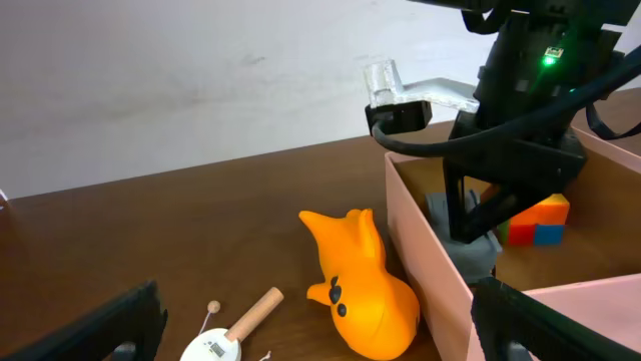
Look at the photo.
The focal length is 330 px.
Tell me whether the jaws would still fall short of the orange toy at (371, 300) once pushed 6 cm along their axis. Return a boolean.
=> True
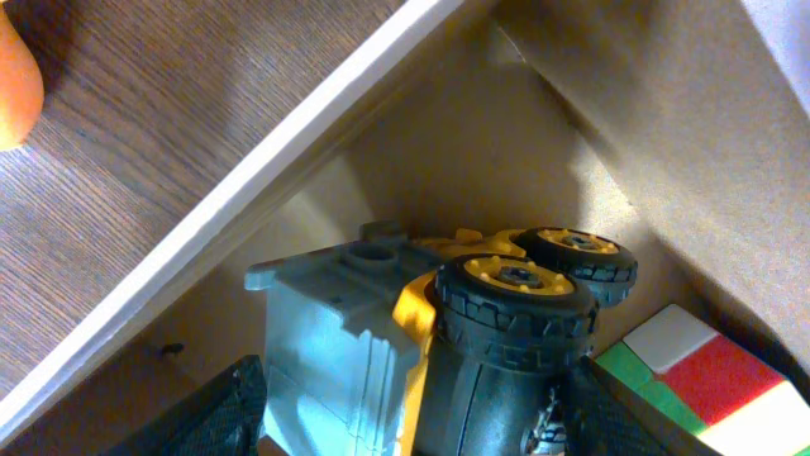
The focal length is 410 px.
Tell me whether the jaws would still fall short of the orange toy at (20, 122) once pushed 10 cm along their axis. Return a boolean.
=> False
